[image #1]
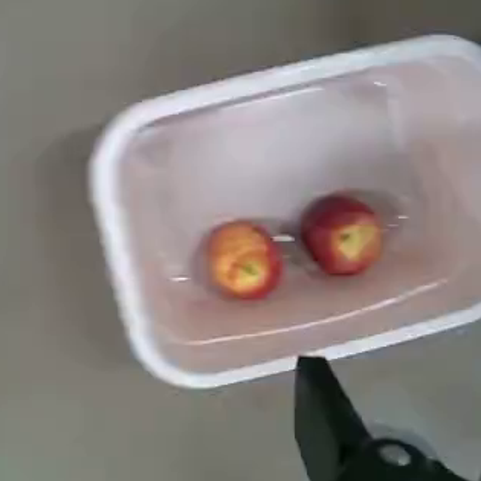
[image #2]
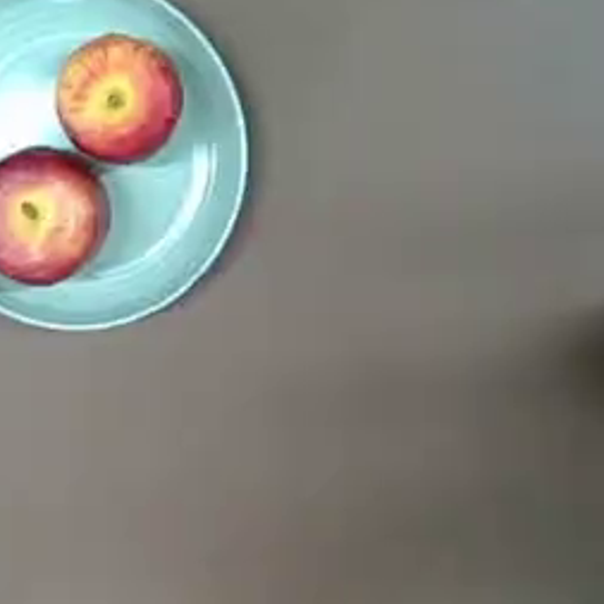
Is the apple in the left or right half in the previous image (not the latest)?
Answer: right
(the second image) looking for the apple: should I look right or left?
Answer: left
